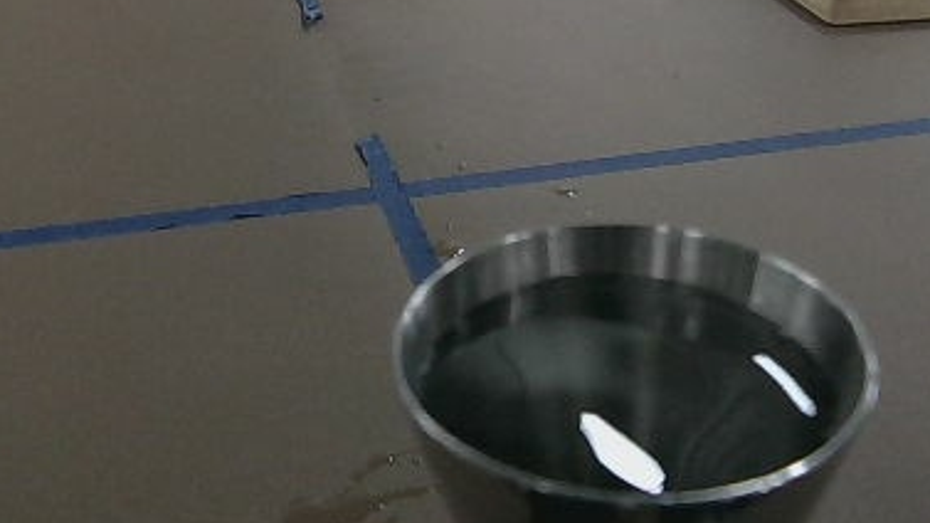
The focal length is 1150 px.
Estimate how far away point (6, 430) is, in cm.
27.0
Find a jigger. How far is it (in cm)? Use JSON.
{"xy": [637, 400], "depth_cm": 18.7}
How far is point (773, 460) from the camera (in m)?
0.173
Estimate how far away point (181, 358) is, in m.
0.297
